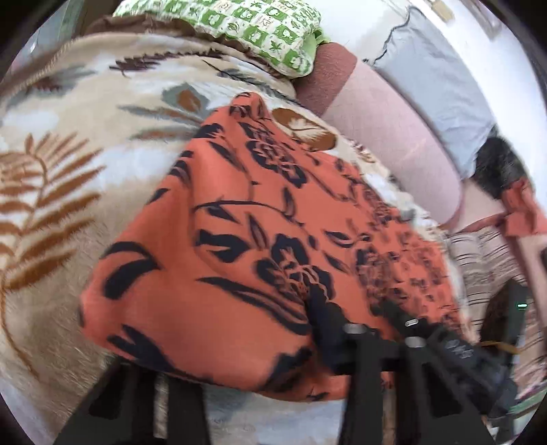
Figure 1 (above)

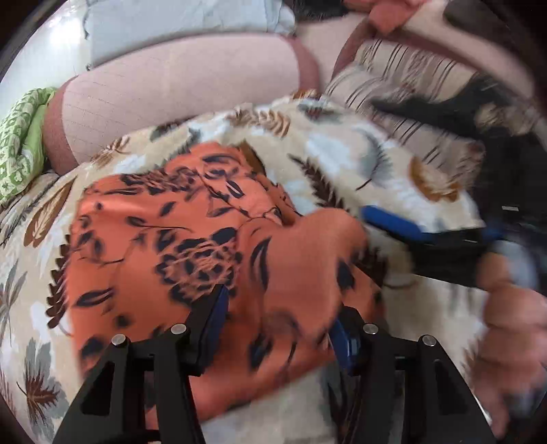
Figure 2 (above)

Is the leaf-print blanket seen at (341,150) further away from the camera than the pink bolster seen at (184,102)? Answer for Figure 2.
No
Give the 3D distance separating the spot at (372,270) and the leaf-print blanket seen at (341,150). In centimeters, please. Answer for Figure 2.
Approx. 22.4 centimeters
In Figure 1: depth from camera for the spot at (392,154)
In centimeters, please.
Approx. 48.2 centimeters
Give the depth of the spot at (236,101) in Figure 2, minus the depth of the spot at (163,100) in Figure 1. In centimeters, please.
27.3 centimeters
